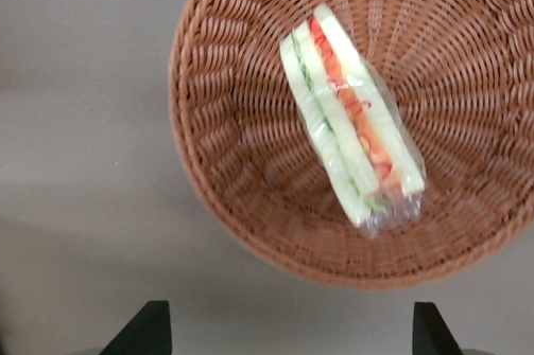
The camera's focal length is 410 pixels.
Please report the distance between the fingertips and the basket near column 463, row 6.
24.7 centimetres

